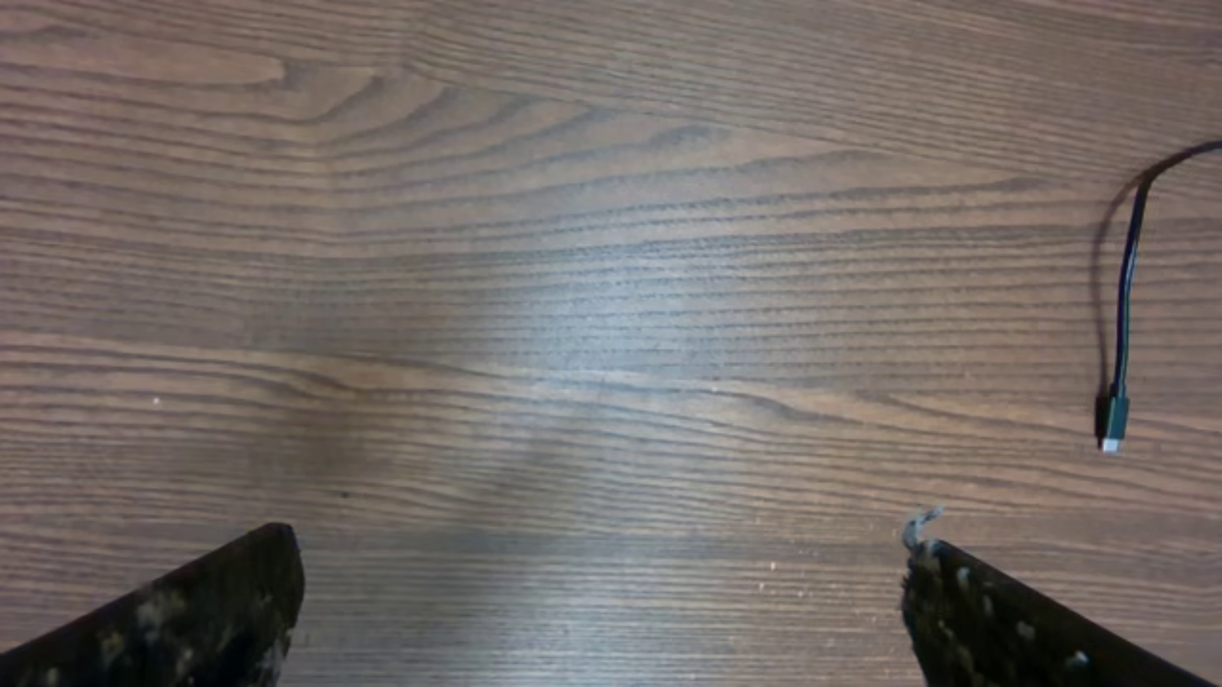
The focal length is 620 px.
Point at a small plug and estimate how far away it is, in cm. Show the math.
Pixel: (1114, 407)
Endpoints: (1112, 395), (1112, 451)
Apparent size = 451 - 395 = 56 px
Physical size ~ 3.0 cm
Depth = focal length * physical size / apparent size = 620 * 3.0 / 56 = 33.2 cm
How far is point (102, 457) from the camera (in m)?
0.241
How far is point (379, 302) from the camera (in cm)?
26.2
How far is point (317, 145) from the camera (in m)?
0.260
